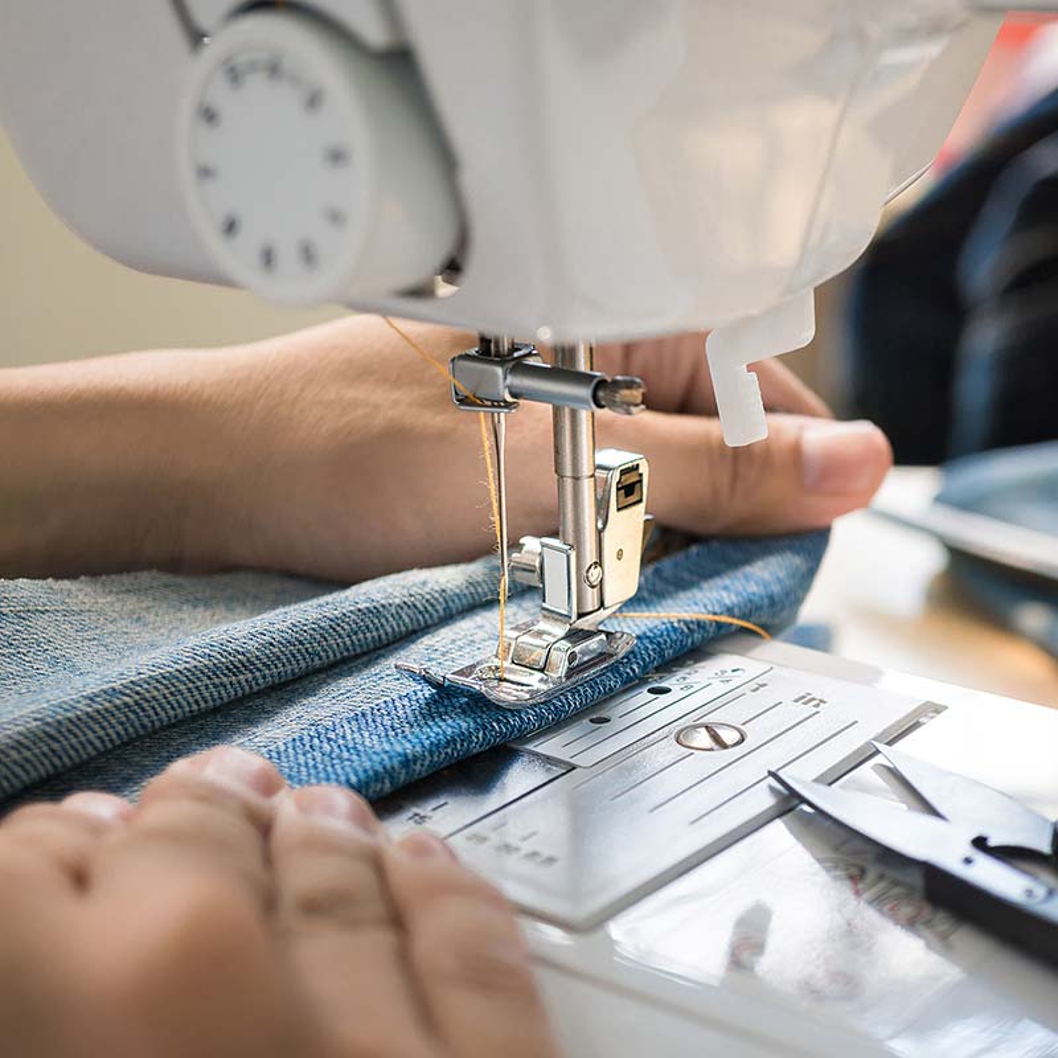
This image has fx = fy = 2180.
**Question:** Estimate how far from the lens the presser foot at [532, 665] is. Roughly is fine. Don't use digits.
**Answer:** thirty-eight centimetres

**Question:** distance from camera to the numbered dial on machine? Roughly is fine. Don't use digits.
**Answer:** twenty-nine centimetres

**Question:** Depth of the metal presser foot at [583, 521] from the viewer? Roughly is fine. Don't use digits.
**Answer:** thirty-seven centimetres

